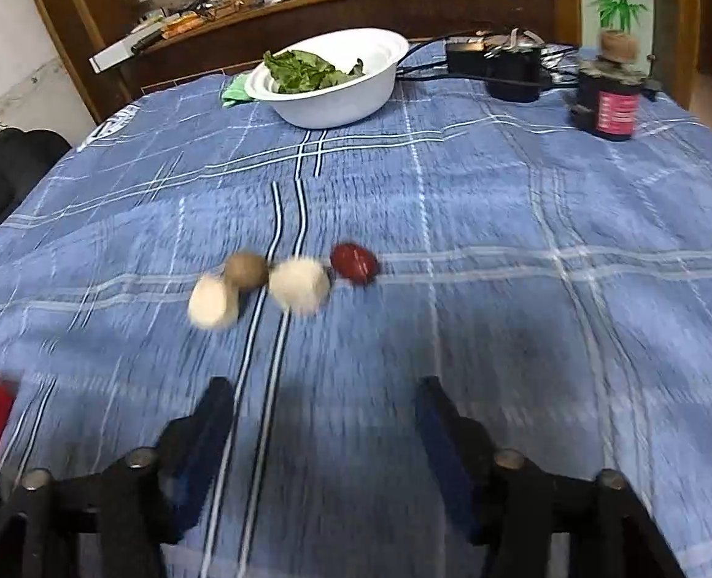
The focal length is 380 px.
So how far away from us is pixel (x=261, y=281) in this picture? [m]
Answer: Approximately 0.189 meters
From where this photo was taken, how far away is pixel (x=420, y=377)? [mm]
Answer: Approximately 146 millimeters
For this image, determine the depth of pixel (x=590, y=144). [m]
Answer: Approximately 0.227 meters
